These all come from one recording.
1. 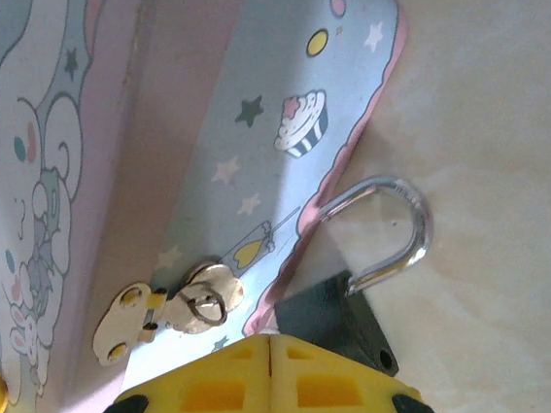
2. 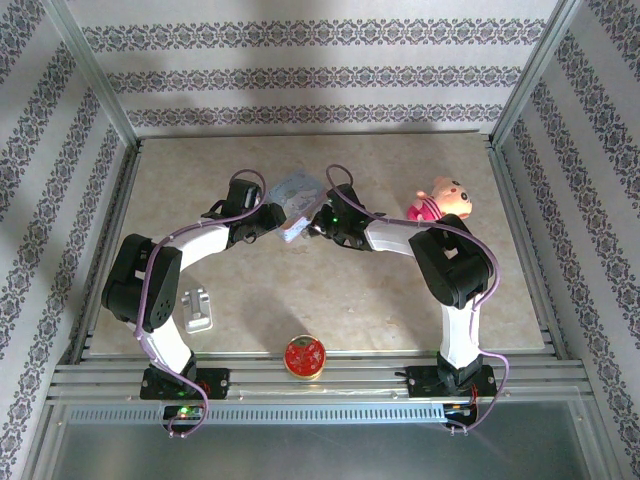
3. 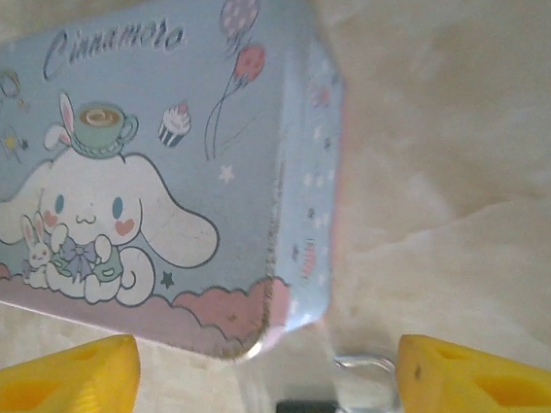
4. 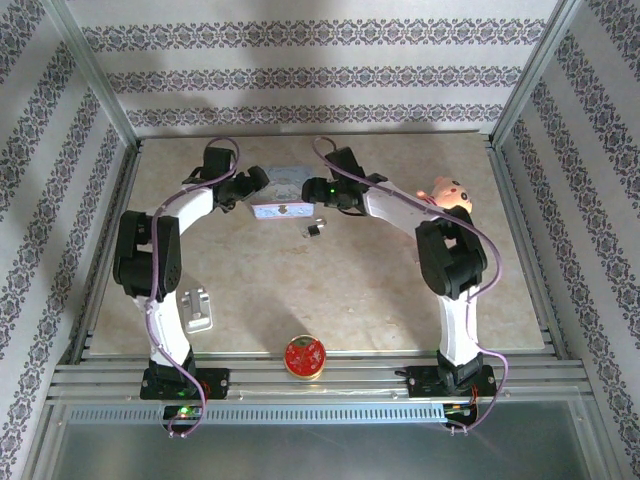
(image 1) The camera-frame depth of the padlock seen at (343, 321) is 10.6 centimeters.
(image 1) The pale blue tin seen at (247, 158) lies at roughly 8.4 centimeters from the camera.
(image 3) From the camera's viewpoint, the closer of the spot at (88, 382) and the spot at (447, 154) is the spot at (88, 382).
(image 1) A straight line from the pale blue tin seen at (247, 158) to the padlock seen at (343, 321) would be 5.4 centimeters long.
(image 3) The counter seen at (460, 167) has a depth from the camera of 16.5 centimeters.
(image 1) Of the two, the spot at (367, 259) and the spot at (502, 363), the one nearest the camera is the spot at (502, 363).
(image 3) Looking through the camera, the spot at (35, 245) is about 16.2 centimeters away.
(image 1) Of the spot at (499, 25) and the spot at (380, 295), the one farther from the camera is the spot at (380, 295).
